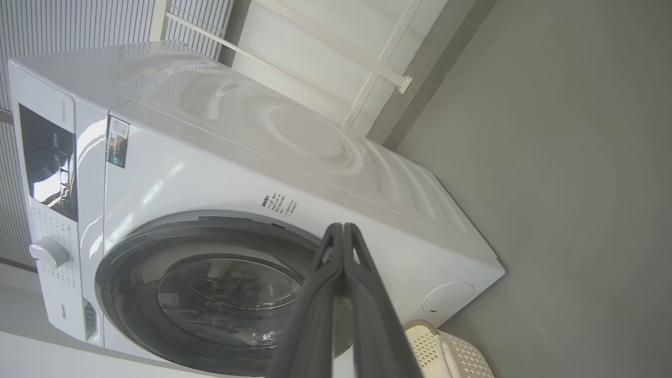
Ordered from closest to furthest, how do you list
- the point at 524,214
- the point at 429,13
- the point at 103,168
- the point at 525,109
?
the point at 103,168
the point at 524,214
the point at 525,109
the point at 429,13

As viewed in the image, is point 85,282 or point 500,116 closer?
point 85,282

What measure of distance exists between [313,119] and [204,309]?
528 millimetres

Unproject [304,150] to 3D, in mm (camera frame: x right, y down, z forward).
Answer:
(-55, -111, 485)

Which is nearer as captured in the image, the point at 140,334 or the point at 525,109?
the point at 140,334

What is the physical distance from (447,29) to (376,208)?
3.136ft

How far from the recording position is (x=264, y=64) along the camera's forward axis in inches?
43.68

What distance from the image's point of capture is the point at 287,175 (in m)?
0.382

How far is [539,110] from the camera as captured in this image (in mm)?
587

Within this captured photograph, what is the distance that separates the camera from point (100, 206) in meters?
0.363

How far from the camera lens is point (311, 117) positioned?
691 millimetres

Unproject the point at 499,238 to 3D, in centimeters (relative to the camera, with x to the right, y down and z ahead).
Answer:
(36.7, 6.3, 56.6)

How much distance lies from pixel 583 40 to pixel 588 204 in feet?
1.321

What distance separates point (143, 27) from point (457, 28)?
4.013ft

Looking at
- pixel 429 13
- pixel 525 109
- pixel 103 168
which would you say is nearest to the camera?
pixel 103 168

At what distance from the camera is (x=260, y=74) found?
114.6cm

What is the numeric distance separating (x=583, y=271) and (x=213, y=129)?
2.040ft

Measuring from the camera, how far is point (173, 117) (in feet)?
1.129

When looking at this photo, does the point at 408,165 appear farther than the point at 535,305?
Yes

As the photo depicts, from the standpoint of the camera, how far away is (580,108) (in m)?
0.497

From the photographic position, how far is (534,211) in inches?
20.20

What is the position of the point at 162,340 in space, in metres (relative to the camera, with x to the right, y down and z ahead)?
(-0.356, 0.273, 0.525)

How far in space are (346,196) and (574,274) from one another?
1.319 ft
